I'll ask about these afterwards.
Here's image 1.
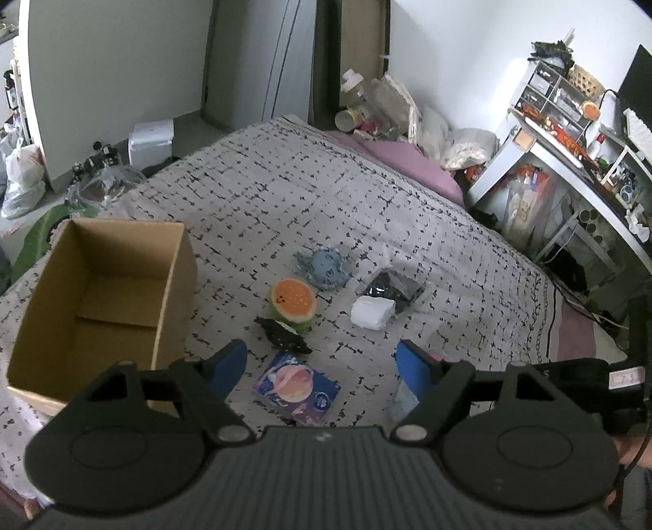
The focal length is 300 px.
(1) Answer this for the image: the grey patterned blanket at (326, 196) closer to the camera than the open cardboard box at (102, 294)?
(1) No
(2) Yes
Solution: (1) No
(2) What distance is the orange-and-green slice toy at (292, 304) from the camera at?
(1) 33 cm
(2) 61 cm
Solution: (1) 33 cm
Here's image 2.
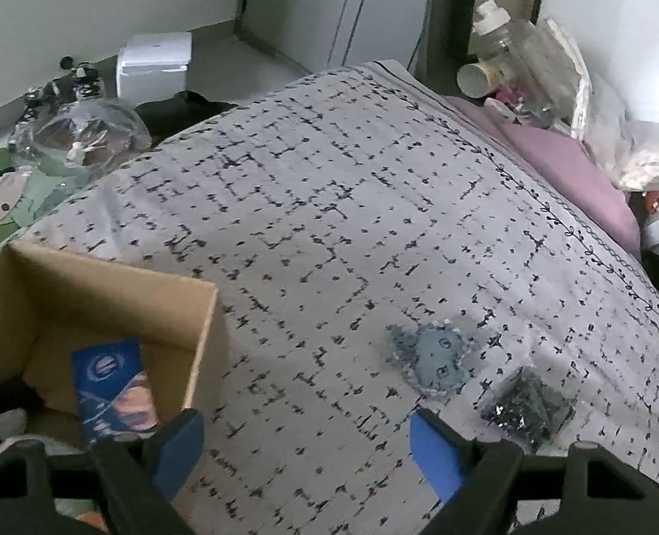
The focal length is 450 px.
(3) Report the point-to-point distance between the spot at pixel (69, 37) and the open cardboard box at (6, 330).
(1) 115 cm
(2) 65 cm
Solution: (1) 115 cm
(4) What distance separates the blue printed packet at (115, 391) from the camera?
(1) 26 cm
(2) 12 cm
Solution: (1) 26 cm
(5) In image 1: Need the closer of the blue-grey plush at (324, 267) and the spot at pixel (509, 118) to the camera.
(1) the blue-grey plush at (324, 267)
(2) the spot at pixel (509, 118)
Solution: (1) the blue-grey plush at (324, 267)
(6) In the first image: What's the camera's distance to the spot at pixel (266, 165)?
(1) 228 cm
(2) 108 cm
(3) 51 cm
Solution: (3) 51 cm
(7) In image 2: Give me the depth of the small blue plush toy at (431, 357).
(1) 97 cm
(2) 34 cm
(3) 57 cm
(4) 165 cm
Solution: (2) 34 cm
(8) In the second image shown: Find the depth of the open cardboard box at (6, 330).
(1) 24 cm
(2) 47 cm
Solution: (1) 24 cm
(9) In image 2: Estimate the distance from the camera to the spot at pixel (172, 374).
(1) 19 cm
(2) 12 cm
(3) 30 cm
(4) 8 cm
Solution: (3) 30 cm
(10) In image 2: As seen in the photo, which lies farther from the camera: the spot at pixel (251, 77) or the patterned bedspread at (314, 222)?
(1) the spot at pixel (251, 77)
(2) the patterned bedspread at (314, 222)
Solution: (1) the spot at pixel (251, 77)
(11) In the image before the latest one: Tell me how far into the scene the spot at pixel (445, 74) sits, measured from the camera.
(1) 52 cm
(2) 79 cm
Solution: (2) 79 cm
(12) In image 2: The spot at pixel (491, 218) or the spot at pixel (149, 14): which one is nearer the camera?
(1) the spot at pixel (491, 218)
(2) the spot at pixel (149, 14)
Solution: (1) the spot at pixel (491, 218)
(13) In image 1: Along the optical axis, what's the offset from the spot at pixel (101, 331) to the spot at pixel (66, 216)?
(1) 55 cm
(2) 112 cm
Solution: (1) 55 cm
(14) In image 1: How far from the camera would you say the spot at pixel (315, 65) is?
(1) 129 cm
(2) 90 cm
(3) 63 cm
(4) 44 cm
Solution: (3) 63 cm
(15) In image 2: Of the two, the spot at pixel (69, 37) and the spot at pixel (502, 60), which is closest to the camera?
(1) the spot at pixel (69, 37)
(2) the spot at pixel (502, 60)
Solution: (2) the spot at pixel (502, 60)
